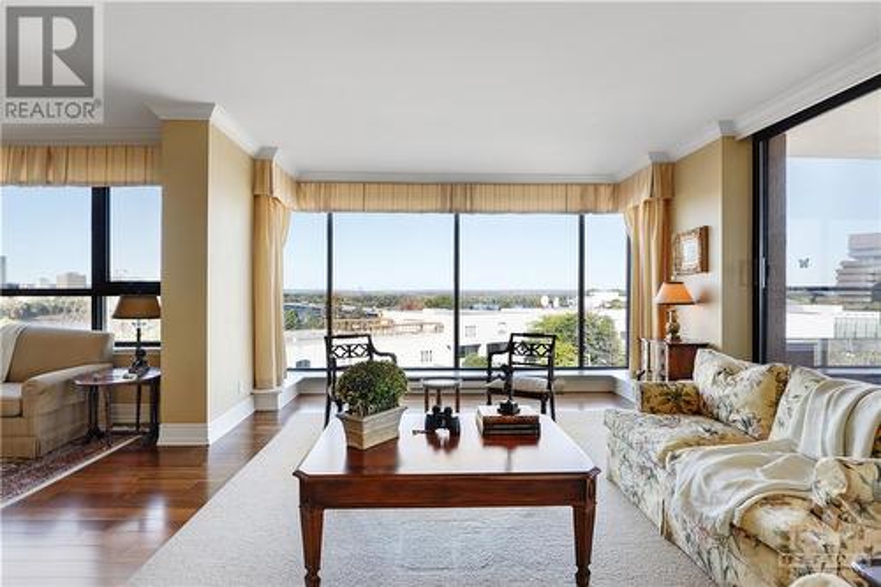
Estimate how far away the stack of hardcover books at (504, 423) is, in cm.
265.4
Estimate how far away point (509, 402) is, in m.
2.768
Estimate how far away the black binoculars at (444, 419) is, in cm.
273.8
